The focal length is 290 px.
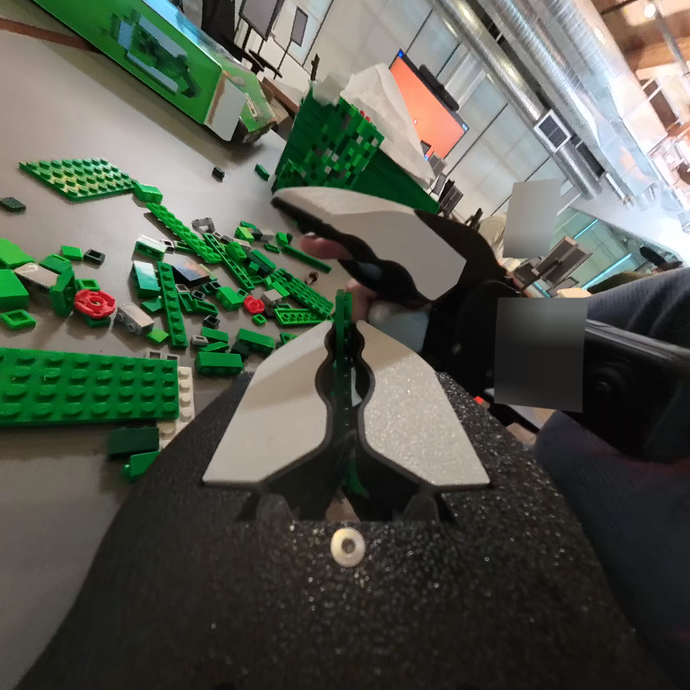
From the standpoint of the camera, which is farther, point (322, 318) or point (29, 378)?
point (322, 318)

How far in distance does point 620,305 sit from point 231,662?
14.93 inches

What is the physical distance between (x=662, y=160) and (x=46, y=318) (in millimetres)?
6599

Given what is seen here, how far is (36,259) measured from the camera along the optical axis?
0.485 ft

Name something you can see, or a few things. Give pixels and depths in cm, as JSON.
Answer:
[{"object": "large green plate", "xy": [84, 385], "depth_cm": 11.9}, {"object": "green plate assembly", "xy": [344, 310], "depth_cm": 12.1}, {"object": "green box", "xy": [155, 62], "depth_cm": 36.8}, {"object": "green block build", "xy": [335, 149], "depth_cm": 35.2}, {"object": "grey table", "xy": [92, 122], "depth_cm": 25.5}]

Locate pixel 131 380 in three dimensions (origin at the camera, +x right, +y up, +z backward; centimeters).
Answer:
(-9.5, -1.6, -13.0)

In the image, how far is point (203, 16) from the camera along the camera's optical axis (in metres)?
1.46

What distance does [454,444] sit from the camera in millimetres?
72

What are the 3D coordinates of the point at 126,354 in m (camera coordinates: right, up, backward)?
(-0.109, -0.005, -0.145)

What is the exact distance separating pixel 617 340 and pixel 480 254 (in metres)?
0.07

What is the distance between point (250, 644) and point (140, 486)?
0.130 ft

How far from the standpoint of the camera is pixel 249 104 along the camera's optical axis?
439mm

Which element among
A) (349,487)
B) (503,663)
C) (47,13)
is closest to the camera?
(503,663)

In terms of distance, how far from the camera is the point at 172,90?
1.261 ft

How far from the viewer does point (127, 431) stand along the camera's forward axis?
0.384 feet

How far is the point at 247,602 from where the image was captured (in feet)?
0.14

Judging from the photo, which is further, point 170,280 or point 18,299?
point 170,280

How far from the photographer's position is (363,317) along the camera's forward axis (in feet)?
0.56
